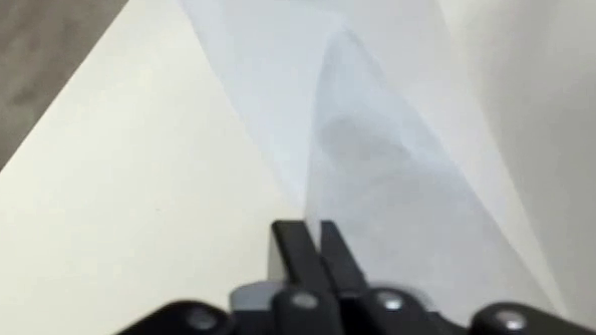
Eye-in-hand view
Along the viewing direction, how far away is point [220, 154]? That's 36 centimetres.
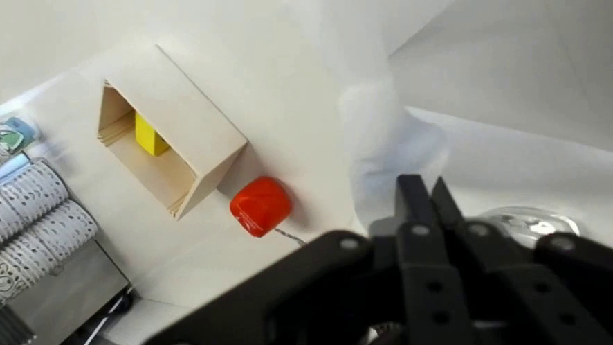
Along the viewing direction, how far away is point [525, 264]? That's 10 centimetres.
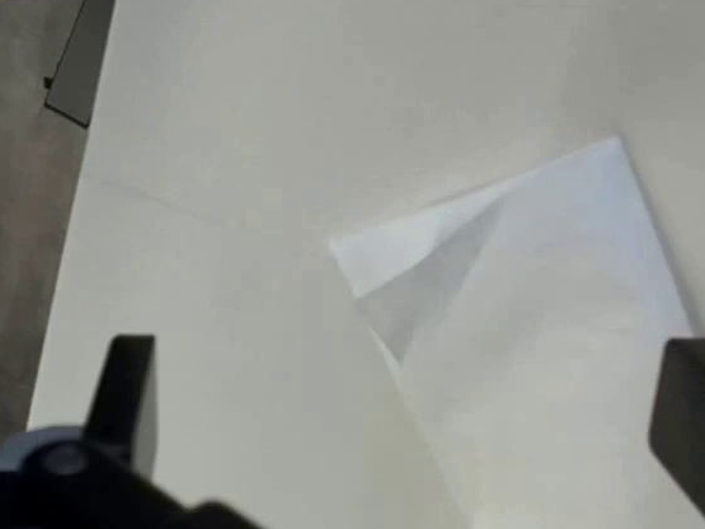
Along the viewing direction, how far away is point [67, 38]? That's 119 centimetres.
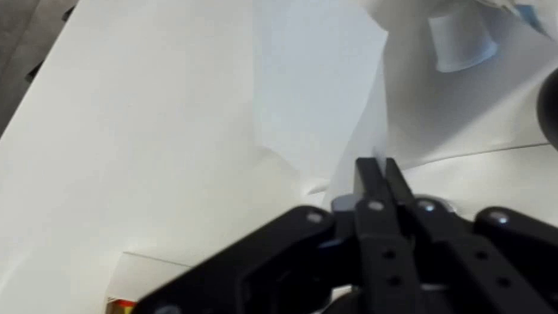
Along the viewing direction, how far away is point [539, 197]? That's 48 centimetres.
